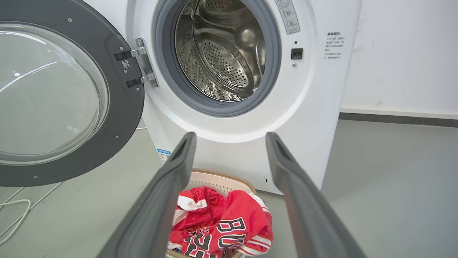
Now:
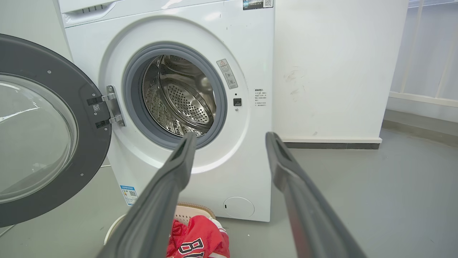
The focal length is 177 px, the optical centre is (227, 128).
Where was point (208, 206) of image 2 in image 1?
[248, 179]
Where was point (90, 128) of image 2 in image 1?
[121, 87]
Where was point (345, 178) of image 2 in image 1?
[412, 160]
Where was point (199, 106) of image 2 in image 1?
[238, 67]
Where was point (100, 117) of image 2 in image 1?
[131, 75]
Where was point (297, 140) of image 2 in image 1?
[352, 111]
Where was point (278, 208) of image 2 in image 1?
[326, 187]
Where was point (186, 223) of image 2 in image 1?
[223, 194]
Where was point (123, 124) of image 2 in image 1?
[156, 85]
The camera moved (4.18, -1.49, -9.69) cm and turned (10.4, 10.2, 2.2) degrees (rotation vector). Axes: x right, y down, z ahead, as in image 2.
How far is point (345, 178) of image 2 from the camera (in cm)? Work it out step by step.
In image 1: (412, 160)
Lens distortion: too large to triangulate
Estimated depth ≈ 86.6 cm
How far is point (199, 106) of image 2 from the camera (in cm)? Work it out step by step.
In image 1: (238, 67)
Lens distortion: small
With the camera's turn undone = (238, 67) rotated by (-10.4, -10.2, -2.2) degrees = (205, 101)
Disparity in x = 205 − 199 = 6 px, too small to triangulate
Estimated depth ≈ 94.0 cm
